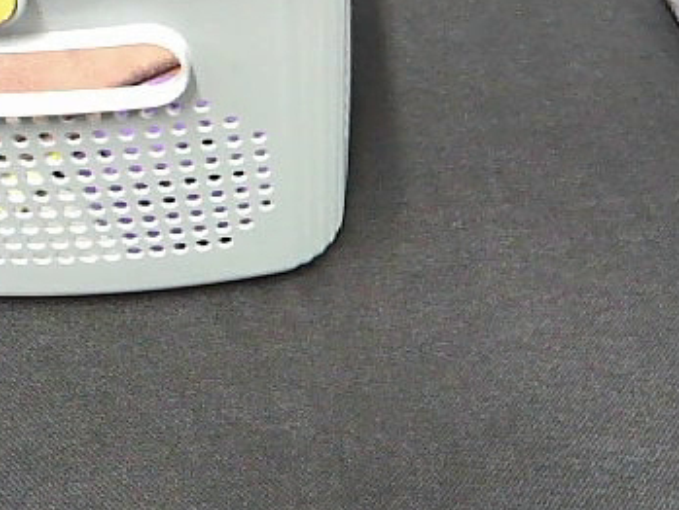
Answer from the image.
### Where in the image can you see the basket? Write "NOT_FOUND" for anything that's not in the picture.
x=113, y=141

